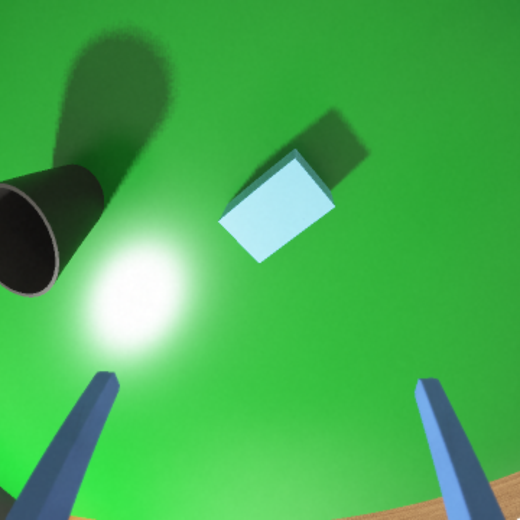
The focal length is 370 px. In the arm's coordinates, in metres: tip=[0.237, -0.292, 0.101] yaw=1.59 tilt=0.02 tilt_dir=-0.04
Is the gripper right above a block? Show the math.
Block: pixel (278, 207)
Spot straight below the gripper: (281, 205)
Gap right in the picture ≈ -0.002 m
Gap up in the picture ≈ -0.002 m
Picture right, in the arm's axes = (cos(yaw), sin(yaw)) = (cos(1.59), sin(1.59)) = (-0.019, 1.000)
Picture up, in the arm's axes = (-sin(yaw), cos(yaw)) = (-1.000, -0.019)
Move = gap right * picture right + gap up * picture up = -0.002 * (-0.019, 1.000) + (-0.002) * (-1.000, -0.019) = (0.002, -0.002) m
New position = tip + move = (0.237, -0.292) + (0.002, -0.002) = (0.239, -0.294) m
Distance to move = sqrt(0.002^2 + (-0.002)^2) = 0.003 m
Lined up (within 0.02 m)? 0.003 < 0.02, so yes
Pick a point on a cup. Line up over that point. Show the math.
Cup: pixel (23, 233)
Spot straight below the gripper: (281, 205)
Gap right in the picture ≈ -0.219 m
Gap up in the picture ≈ -0.013 m
Picture right, in the arm's axes = (cos(yaw), sin(yaw)) = (cos(1.59), sin(1.59)) = (-0.019, 1.000)
Picture up, in the arm's axes = (-sin(yaw), cos(yaw)) = (-1.000, -0.019)
Move = gap right * picture right + gap up * picture up = -0.219 * (-0.019, 1.000) + (-0.013) * (-1.000, -0.019) = (0.017, -0.219) m
New position = tip + move = (0.237, -0.292) + (0.017, -0.219) = (0.254, -0.511) m
Distance to move = sqrt(0.017^2 + (-0.219)^2) = 0.220 m
Already lined up (within 0.02 m)? 0.220 >= 0.02, so no
